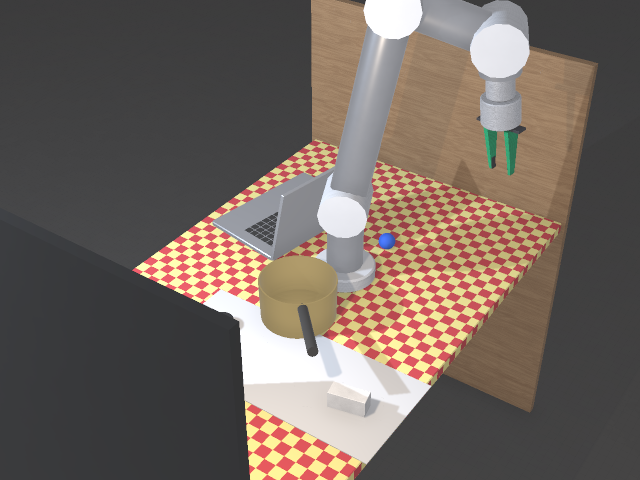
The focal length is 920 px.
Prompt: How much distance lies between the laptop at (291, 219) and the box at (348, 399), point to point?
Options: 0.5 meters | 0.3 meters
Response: 0.5 meters

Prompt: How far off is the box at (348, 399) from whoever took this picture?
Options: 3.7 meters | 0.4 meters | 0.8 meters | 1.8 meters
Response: 1.8 meters

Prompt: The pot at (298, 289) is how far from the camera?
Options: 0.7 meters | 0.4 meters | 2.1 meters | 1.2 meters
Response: 2.1 meters

